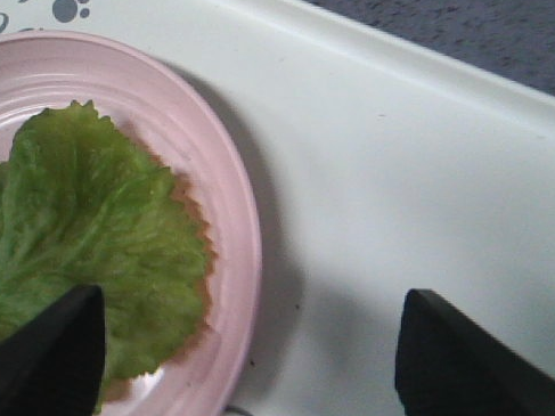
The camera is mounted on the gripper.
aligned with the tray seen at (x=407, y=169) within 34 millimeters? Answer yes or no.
no
